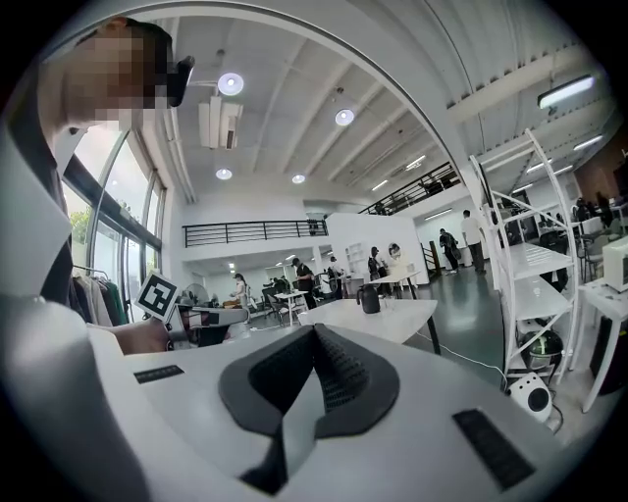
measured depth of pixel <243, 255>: 5167 mm
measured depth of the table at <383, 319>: 859 mm
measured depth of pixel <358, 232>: 5443 mm
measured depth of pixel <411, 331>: 593 mm
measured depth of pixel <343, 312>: 1238 mm
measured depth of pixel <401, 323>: 723 mm
